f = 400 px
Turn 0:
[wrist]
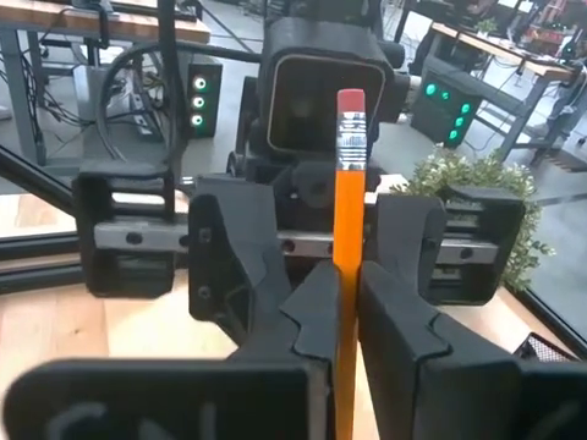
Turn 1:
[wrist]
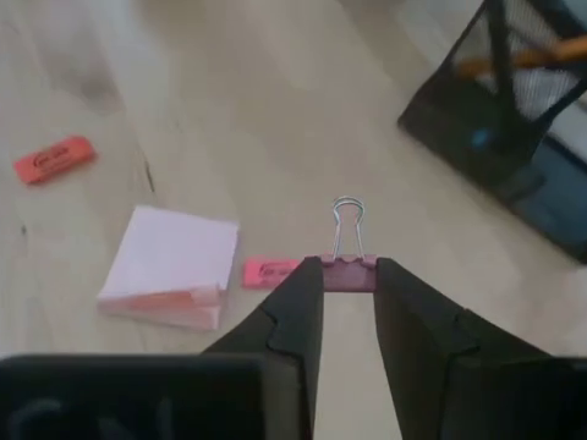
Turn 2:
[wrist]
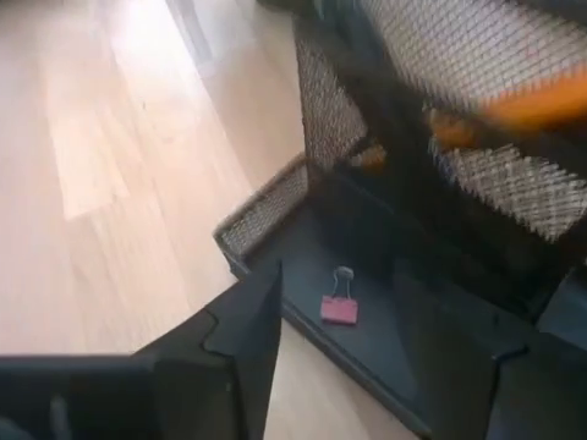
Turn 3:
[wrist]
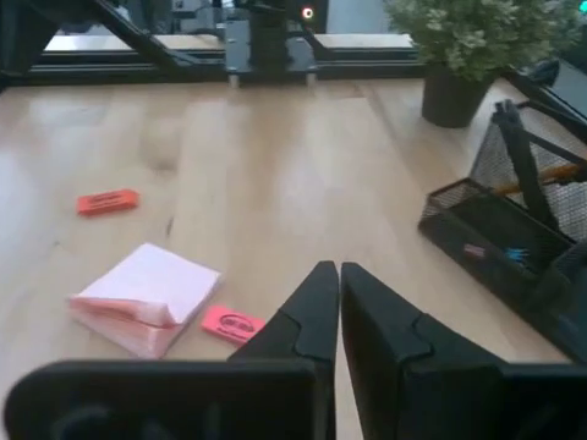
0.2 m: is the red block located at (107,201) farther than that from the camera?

yes

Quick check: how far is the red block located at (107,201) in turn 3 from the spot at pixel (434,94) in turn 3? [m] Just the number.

0.38

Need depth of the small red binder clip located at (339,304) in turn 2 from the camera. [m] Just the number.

0.17

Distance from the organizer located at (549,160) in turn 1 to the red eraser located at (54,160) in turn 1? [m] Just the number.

0.42

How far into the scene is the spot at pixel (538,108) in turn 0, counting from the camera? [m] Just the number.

3.27

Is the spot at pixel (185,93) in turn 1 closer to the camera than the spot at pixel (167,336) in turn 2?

no

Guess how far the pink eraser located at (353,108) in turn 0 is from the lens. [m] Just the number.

0.10

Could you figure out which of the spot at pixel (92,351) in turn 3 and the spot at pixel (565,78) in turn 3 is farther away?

spot at pixel (565,78) in turn 3

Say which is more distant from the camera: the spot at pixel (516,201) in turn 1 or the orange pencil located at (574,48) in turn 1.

spot at pixel (516,201) in turn 1

